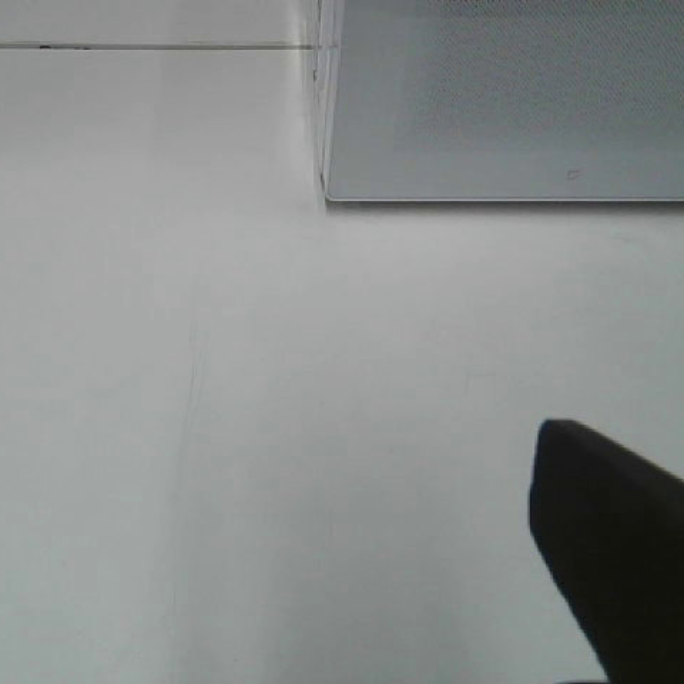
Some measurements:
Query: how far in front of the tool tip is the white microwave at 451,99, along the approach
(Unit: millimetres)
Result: 392 millimetres from the fingertips.
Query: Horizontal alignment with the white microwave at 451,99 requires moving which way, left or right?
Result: I'm going with right.
